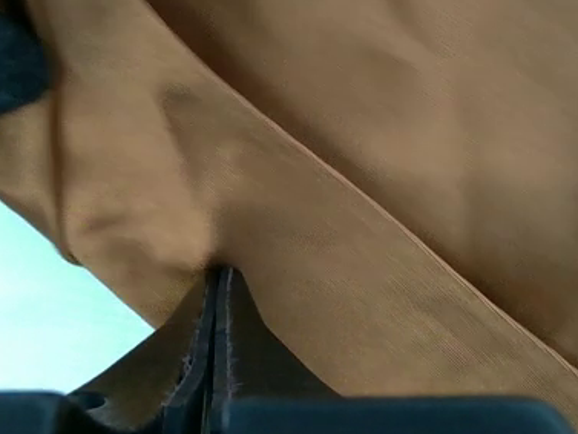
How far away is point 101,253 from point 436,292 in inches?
3.22

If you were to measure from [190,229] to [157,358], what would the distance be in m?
0.057

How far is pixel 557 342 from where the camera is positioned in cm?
15.3

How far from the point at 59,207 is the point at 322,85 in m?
0.070

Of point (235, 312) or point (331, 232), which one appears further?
point (331, 232)

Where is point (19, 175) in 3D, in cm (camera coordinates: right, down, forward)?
(-6.6, -1.0, 14.3)

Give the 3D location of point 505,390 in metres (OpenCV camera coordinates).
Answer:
(0.054, 0.043, 0.156)

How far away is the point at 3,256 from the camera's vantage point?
15.9cm

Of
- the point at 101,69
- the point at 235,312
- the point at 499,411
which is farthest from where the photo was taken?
the point at 101,69

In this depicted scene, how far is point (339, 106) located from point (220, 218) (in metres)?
0.038

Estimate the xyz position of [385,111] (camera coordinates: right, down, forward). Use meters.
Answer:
(0.021, -0.023, 0.136)

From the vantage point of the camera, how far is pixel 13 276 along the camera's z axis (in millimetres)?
160

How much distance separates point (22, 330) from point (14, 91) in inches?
2.85

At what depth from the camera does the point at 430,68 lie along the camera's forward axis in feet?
0.437

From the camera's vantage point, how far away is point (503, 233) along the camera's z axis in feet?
0.470

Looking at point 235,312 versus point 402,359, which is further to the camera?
point 402,359

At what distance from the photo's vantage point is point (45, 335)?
166 mm

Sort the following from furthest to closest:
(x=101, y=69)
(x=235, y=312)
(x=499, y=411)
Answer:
1. (x=101, y=69)
2. (x=235, y=312)
3. (x=499, y=411)

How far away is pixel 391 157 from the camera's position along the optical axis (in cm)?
13.8

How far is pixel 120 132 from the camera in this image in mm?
139

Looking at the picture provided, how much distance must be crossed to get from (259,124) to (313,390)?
0.072 meters

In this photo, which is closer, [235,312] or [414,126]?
[235,312]

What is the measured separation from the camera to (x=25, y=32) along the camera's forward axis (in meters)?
0.130
